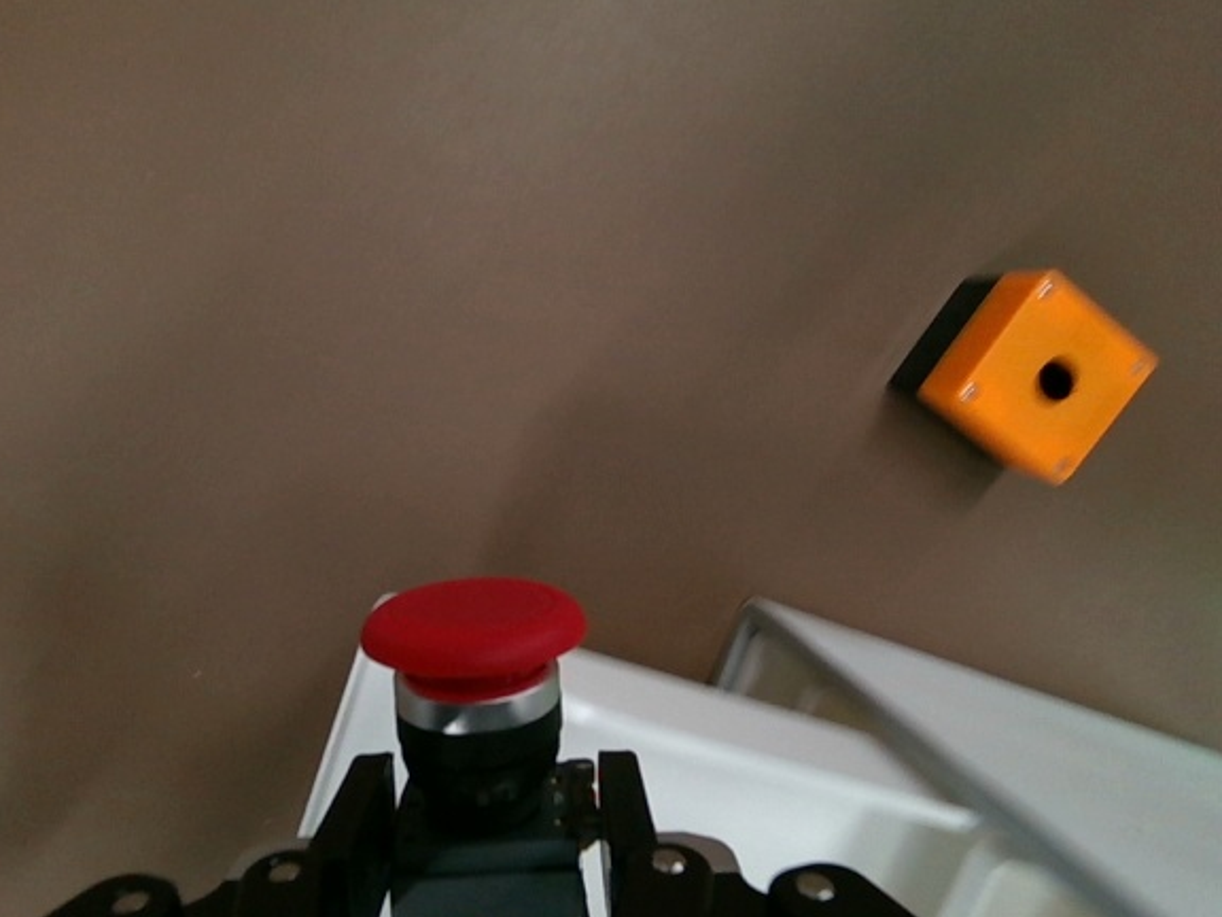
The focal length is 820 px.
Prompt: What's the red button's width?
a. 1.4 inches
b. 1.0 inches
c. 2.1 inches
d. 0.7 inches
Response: a.

